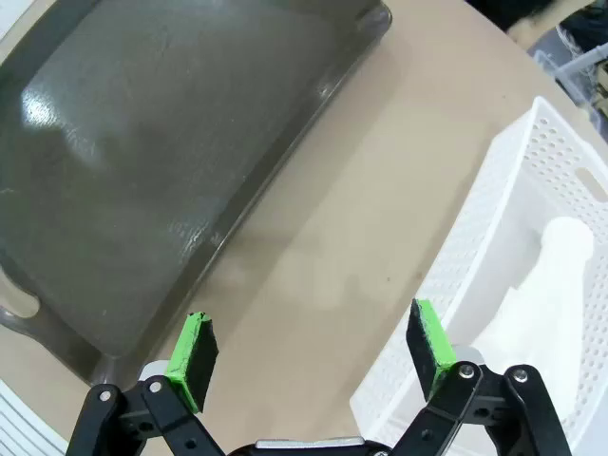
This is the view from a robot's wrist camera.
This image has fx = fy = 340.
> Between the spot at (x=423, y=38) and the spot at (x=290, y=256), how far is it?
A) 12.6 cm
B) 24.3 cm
B)
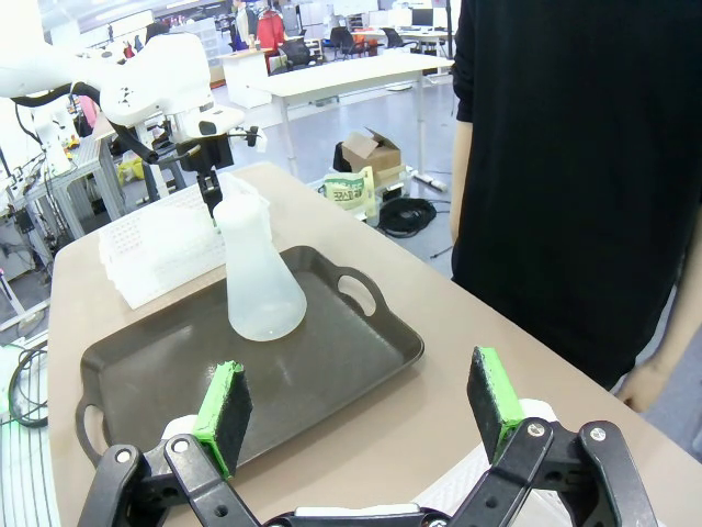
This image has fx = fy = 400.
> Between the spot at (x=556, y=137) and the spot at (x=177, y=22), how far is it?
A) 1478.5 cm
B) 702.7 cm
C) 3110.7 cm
B)
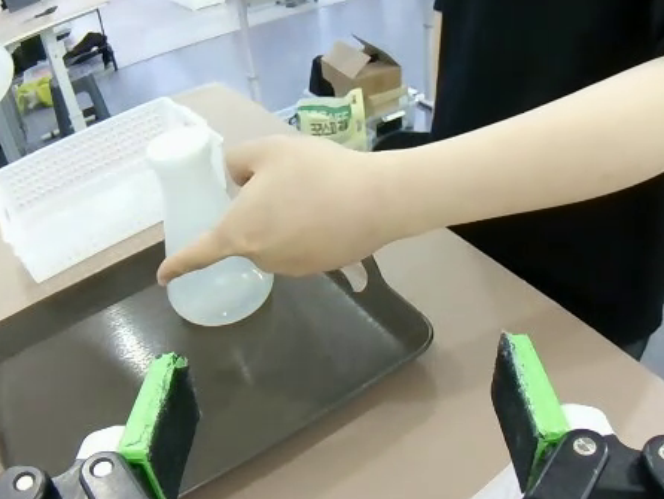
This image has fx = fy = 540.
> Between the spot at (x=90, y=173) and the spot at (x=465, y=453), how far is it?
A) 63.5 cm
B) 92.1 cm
A)
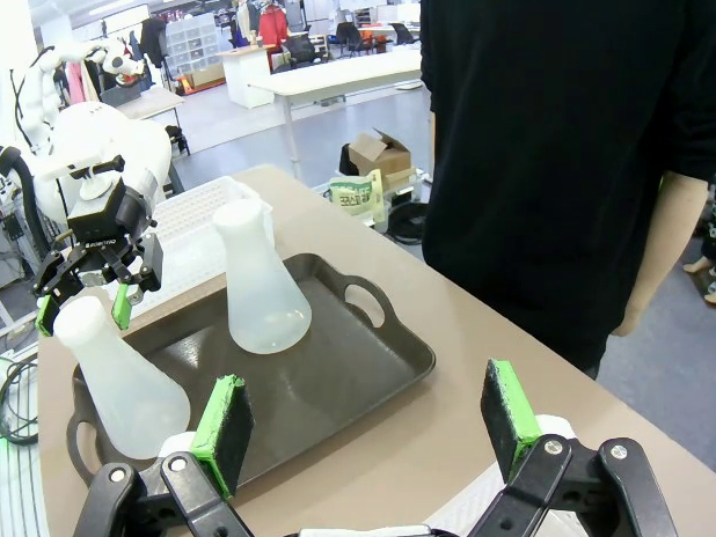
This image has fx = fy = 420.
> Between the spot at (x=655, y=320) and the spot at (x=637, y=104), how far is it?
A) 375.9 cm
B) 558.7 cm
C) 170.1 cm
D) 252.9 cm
C)
